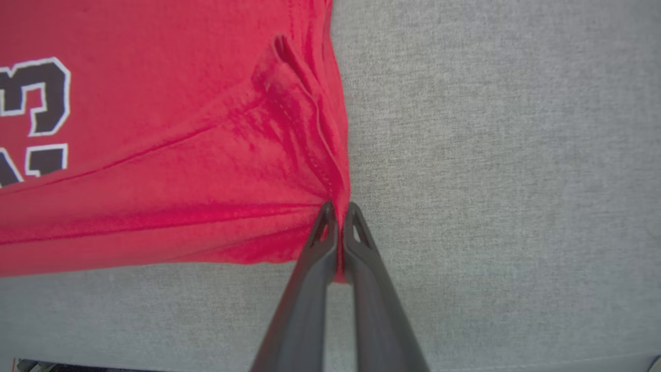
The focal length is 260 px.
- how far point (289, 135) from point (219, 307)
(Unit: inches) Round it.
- 4 in
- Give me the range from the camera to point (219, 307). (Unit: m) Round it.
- 0.14 m
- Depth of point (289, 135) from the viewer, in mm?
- 120 mm
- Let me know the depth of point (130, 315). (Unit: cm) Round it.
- 14 cm
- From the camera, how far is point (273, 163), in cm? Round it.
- 12 cm
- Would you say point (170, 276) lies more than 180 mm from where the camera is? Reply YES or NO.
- NO
